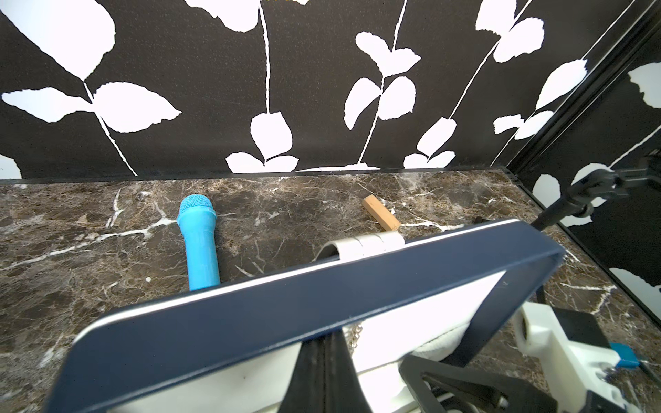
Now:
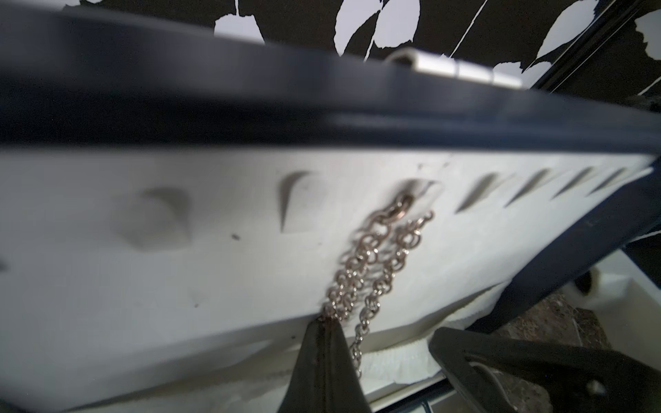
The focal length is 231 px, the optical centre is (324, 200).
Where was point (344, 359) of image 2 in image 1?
on the gripper
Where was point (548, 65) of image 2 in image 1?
[550, 113]
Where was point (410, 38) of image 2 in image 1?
[410, 110]
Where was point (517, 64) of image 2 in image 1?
[517, 116]
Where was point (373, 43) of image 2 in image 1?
[377, 117]
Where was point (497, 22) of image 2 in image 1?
[488, 91]
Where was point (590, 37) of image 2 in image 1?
[586, 89]
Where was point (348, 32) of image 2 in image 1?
[356, 115]
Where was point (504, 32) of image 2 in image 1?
[497, 96]
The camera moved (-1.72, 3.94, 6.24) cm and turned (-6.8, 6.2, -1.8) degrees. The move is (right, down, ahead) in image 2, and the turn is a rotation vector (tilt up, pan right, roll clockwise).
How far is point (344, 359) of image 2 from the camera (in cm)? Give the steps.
Match in image 1: it moves with the camera, so can't triangulate
Depth by eye ~ 7.1 cm
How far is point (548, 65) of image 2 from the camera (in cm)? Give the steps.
Match in image 1: (550, 113)
Lens distortion: small, but non-square pixels can throw off triangulation
Depth by eye ~ 50.4 cm
